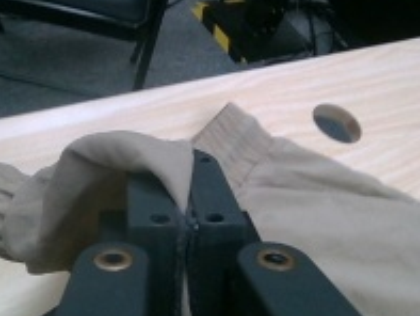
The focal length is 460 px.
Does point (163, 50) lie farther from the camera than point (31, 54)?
Yes.
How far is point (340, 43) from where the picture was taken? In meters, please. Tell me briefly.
Maybe 1.85 metres.
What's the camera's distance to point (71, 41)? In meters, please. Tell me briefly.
Depth: 1.40 metres.
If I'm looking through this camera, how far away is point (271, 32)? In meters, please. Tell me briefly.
1.75 metres from the camera.
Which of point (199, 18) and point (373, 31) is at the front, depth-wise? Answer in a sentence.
The closer one is point (373, 31).
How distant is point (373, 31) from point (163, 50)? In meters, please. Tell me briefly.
0.65 metres
